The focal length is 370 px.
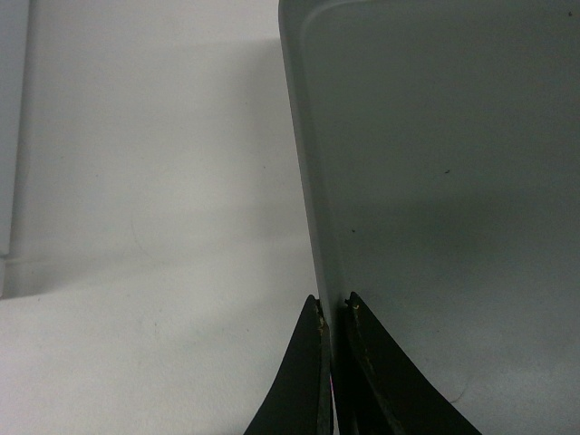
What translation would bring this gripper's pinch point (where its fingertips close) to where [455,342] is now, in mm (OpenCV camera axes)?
(35, 10, 1)

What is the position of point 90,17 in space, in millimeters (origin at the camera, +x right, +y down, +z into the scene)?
(-109, -110, 195)

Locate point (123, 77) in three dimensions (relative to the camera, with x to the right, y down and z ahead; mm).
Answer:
(-86, -73, 182)

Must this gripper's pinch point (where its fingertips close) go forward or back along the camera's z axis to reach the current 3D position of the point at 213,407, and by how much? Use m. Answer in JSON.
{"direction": "forward", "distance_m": 0.022}

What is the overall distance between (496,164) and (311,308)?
0.083m

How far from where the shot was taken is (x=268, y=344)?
129mm

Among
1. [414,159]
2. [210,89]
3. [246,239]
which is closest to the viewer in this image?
[414,159]

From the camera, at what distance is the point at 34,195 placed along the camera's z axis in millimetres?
156

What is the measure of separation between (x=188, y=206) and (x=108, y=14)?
0.126 meters

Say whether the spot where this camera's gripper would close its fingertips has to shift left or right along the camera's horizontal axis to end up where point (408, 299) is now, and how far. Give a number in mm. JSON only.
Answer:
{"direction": "right", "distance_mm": 24}

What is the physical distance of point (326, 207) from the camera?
0.125 metres

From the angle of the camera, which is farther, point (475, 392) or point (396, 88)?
point (396, 88)

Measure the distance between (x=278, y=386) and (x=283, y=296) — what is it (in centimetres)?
6.8

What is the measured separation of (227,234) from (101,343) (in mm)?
59

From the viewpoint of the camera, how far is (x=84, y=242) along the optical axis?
146 millimetres

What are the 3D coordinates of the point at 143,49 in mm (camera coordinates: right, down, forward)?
(-78, -90, 188)

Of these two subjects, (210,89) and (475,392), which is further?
(210,89)

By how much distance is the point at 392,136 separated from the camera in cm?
12.7

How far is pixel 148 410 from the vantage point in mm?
121

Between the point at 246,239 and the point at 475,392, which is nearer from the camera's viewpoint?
the point at 475,392

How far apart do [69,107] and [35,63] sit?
0.035 m

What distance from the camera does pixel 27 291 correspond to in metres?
0.139

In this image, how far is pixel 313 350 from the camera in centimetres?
7.6

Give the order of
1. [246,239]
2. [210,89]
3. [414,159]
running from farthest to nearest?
[210,89]
[246,239]
[414,159]

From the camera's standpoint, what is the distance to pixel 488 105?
5.21 inches

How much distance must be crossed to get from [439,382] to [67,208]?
0.152 m

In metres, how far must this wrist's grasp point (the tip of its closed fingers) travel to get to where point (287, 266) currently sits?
0.042
